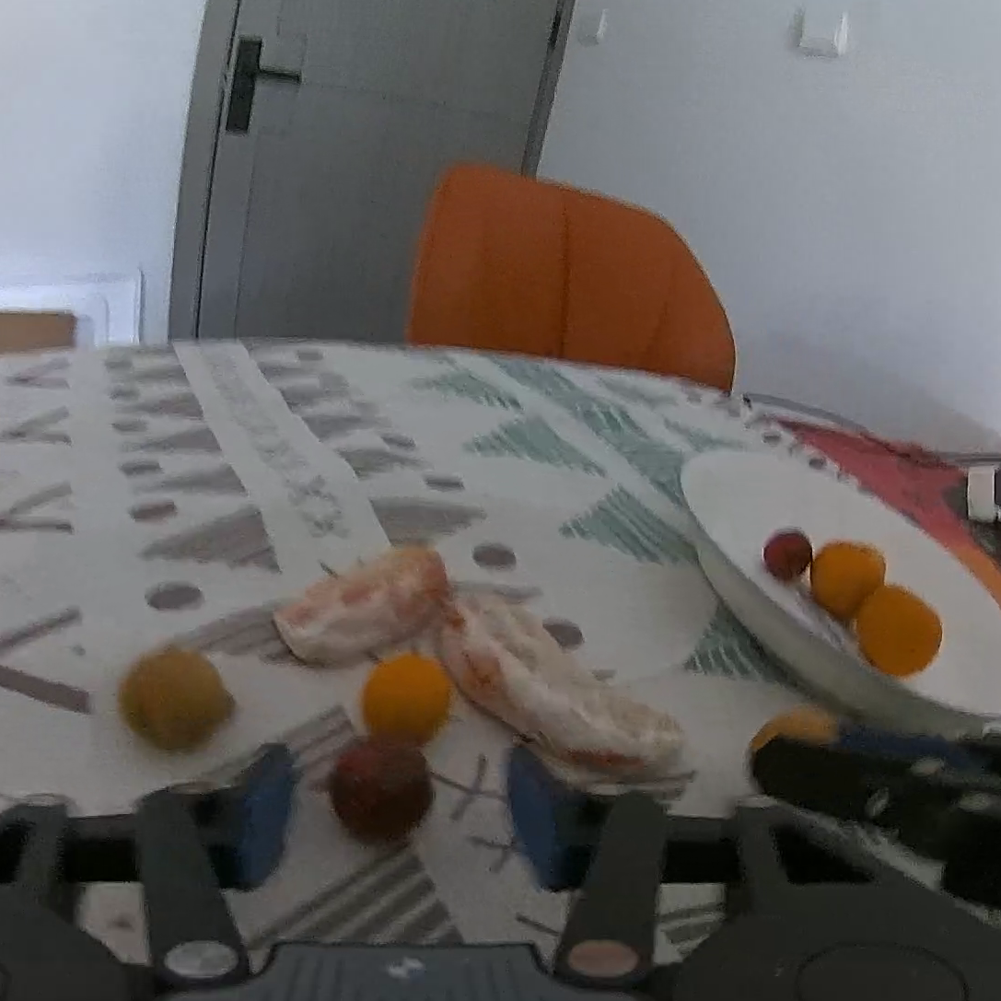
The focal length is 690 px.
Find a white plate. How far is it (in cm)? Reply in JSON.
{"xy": [744, 498], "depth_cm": 32.0}
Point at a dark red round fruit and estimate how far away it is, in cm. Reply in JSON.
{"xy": [381, 794], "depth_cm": 15.2}
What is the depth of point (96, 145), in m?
1.143
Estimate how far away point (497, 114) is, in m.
1.394
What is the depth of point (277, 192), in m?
1.359
